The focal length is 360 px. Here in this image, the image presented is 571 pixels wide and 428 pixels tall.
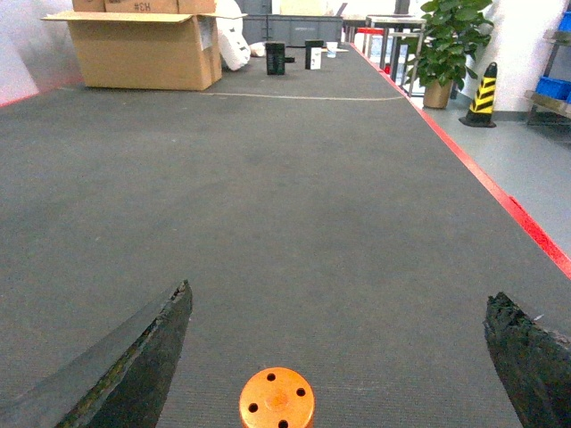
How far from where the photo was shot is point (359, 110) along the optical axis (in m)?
1.134

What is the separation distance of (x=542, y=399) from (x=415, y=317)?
1.046 feet

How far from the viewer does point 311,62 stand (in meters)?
1.819

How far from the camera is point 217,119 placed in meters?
1.031

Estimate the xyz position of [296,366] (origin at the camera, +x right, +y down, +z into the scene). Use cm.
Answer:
(0.6, 13.3, 32.6)

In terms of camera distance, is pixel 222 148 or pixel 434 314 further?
pixel 222 148

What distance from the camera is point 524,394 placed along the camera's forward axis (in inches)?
3.31

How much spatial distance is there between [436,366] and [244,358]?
0.179 m

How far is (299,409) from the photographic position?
212 mm

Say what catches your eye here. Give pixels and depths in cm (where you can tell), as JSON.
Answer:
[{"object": "potted plant", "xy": [449, 41]}, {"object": "orange cap", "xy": [277, 399], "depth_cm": 21.7}]

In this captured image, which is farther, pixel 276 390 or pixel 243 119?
pixel 243 119

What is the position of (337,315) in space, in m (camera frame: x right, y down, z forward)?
(0.051, 0.101, 0.382)

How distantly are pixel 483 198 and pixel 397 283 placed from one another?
321 mm

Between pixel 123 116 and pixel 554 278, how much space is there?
3.564 ft

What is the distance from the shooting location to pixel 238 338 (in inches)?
13.85

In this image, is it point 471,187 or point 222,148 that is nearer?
point 471,187

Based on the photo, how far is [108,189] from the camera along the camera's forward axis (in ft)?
2.080

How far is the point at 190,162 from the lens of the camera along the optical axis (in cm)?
75.0
